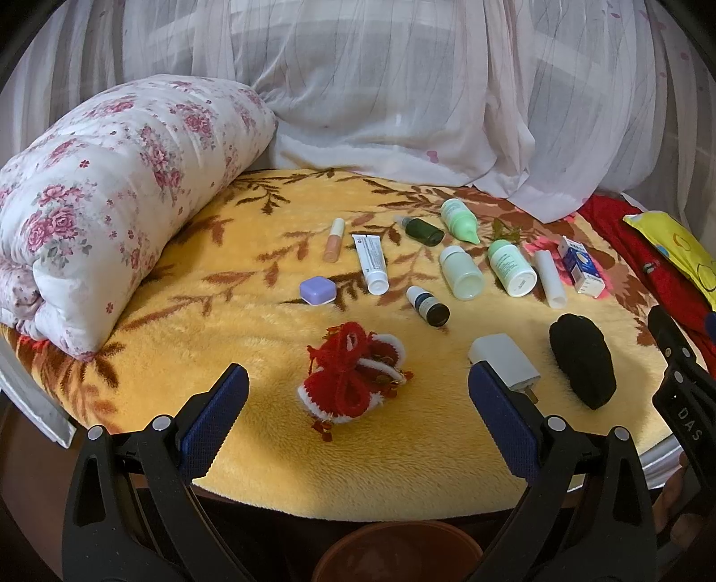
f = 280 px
[request] Say which is nearer to the lens: the white plastic charger block at (504,361) or the white squeeze tube at (372,264).
[reply] the white plastic charger block
[request] I'd like to know which is nearer the camera: the red yarn bow at (354,381) or the white round bottle at (461,272).
[reply] the red yarn bow
[request] whether the point at (404,317) is farther from the viewer than the white cylinder at (551,279)
[reply] nope
